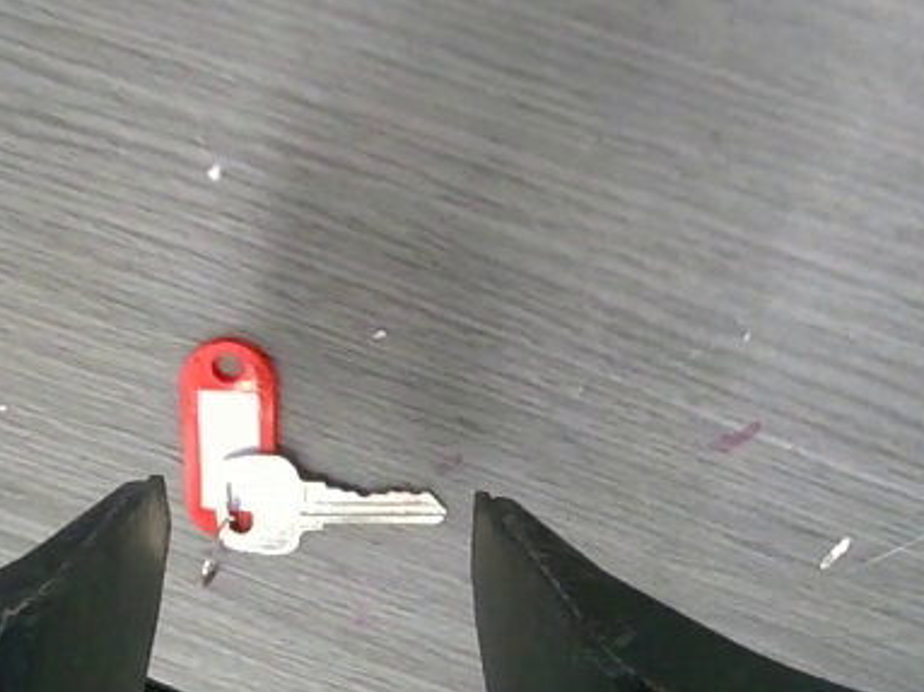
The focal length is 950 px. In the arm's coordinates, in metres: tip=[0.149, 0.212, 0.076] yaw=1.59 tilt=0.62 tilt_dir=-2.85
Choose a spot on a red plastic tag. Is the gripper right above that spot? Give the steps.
Red plastic tag: pixel (225, 427)
Going straight down, the gripper lands at: (374, 404)
Error right in the image ≈ -0.034 m
Error up in the image ≈ -0.006 m
Image right, in the arm's axes = (cos(yaw), sin(yaw)) = (cos(1.59), sin(1.59)) = (-0.019, 1.000)
Image up, in the arm's axes = (-sin(yaw), cos(yaw)) = (-1.000, -0.019)
Move = error right × image right + error up × image up = -0.034 × (-0.019, 1.000) + (-0.006) × (-1.000, -0.019) = (0.007, -0.034) m
Goal = tip + move = (0.149, 0.212) + (0.007, -0.034) = (0.156, 0.178) m
Length of the move = √(0.007² + (-0.034)²) = 0.035 m
Lined up (within 0.02 m)? 0.035 ≥ 0.02, so no
